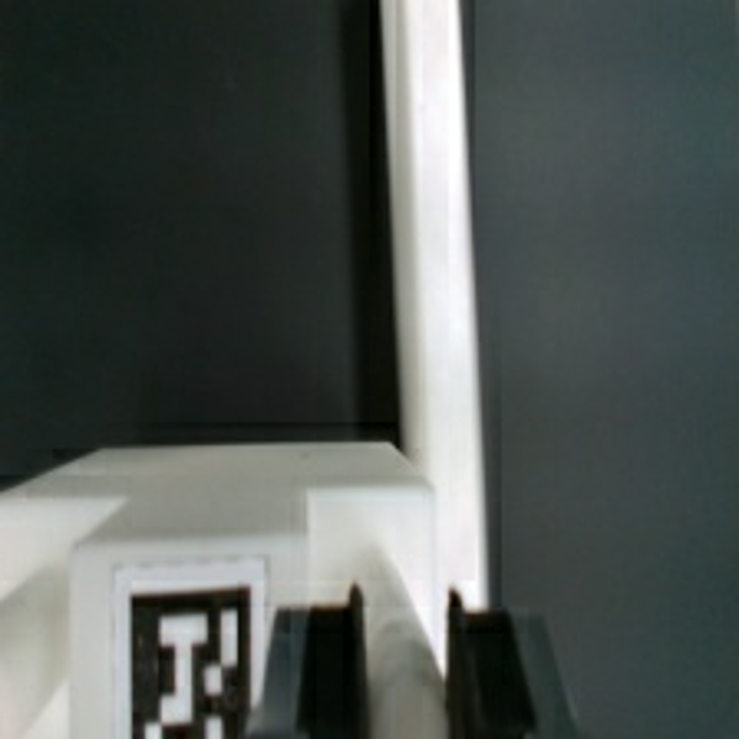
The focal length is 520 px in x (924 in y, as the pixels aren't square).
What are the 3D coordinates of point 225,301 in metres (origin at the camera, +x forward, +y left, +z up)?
(0.196, 0.056, 0.013)

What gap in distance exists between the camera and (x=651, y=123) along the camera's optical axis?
0.780ft

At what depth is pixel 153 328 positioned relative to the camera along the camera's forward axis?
19.1 centimetres

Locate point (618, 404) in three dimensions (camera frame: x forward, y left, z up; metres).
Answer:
(0.232, -0.108, -0.010)

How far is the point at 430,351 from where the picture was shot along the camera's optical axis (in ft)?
0.60

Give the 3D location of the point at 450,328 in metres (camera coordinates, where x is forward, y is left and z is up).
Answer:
(0.185, -0.027, 0.007)

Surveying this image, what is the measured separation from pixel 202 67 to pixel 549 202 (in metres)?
0.14

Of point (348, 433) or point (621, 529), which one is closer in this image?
point (348, 433)

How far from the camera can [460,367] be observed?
0.609ft

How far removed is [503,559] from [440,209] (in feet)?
0.29

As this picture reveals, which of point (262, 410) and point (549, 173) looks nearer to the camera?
point (262, 410)

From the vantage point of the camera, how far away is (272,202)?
0.20 m

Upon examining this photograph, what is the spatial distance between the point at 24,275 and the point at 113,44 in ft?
0.18

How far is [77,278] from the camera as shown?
186 mm

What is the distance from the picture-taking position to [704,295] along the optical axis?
0.795ft

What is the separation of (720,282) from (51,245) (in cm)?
28.2

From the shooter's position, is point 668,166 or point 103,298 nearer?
point 103,298

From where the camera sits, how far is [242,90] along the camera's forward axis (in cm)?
19.9

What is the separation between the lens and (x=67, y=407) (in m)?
0.18

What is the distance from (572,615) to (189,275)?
176 mm

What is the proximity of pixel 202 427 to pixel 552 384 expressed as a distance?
0.473ft
